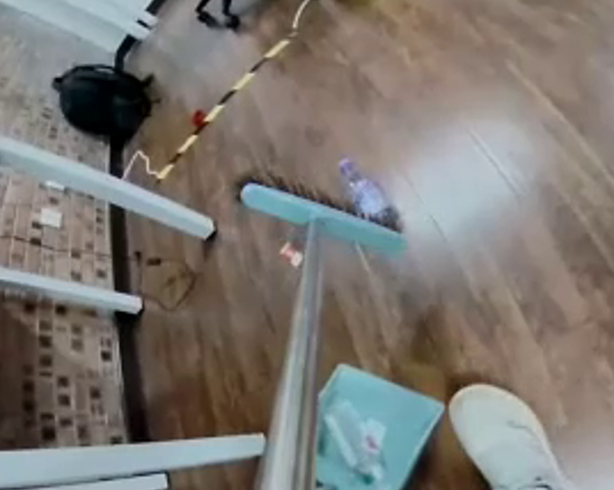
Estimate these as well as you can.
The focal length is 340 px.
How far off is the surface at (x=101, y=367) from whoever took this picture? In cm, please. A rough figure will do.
112
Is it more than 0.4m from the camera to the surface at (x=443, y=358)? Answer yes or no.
Yes
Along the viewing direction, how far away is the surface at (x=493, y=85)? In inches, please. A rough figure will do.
30
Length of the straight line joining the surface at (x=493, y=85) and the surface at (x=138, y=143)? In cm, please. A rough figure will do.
180
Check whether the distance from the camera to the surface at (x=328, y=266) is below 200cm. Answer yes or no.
Yes
